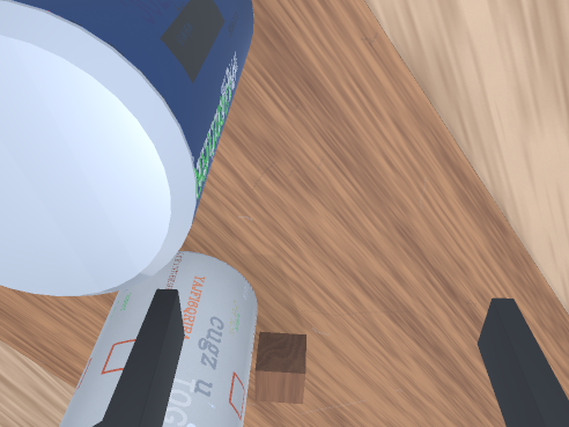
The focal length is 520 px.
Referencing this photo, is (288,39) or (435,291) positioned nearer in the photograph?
(288,39)

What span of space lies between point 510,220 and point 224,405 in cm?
15.6

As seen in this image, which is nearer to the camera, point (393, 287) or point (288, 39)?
point (288, 39)

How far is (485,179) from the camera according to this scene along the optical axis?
235 millimetres

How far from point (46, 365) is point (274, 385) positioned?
0.151m

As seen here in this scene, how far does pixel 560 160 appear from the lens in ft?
0.747

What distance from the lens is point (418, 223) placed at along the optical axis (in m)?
0.249

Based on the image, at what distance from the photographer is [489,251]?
0.843 feet

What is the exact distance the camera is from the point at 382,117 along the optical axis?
21.8 centimetres

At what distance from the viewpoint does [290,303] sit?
285 millimetres

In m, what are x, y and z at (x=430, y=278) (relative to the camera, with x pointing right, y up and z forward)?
(0.076, -0.034, 0.269)

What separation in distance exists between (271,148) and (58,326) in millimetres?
176

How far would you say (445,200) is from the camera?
24.1 cm

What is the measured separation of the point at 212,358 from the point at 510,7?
0.180 m

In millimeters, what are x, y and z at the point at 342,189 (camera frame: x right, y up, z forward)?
(27, 11, 240)

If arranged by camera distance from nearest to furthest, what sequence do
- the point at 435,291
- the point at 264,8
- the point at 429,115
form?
the point at 264,8, the point at 429,115, the point at 435,291

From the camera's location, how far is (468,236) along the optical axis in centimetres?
25.2
